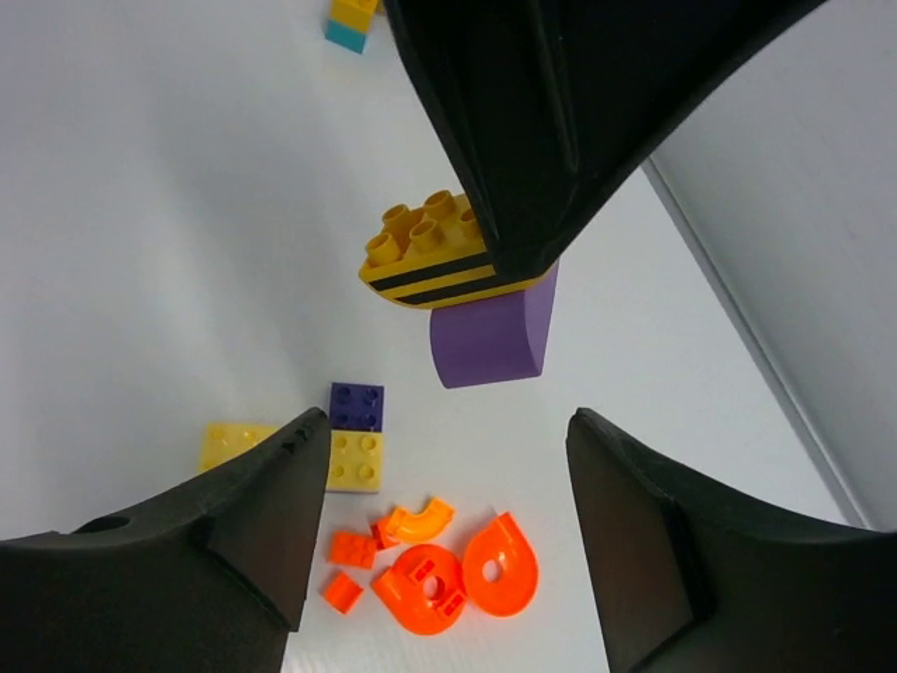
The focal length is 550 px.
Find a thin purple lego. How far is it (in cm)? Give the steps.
Pixel: (487, 340)
Opposite edges: (435, 361), (549, 319)
Size in the image = √((549 − 435)² + (361 − 319)²) = 121 px
Actual size ≈ 3.6 cm
Distance from the camera = focal length × actual size ÷ size in the image = 550 × 3.6 ÷ 121 = 16.4 cm
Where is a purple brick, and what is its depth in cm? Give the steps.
Pixel: (356, 403)
Opposite edges: (330, 405), (383, 408)
Size in the image = √((383 − 330)² + (408 − 405)²) = 53 px
Actual size ≈ 3.1 cm
Distance from the camera = focal length × actual size ÷ size in the image = 550 × 3.1 ÷ 53 = 32.2 cm
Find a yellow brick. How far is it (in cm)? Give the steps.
Pixel: (356, 452)
Opposite edges: (353, 490), (357, 432)
Size in the image = √((357 − 353)² + (490 − 432)²) = 58 px
Actual size ≈ 3.2 cm
Distance from the camera = focal length × actual size ÷ size in the image = 550 × 3.2 ÷ 58 = 30.3 cm
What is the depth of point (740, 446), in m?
0.436
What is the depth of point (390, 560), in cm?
30.4
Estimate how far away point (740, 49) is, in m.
0.090
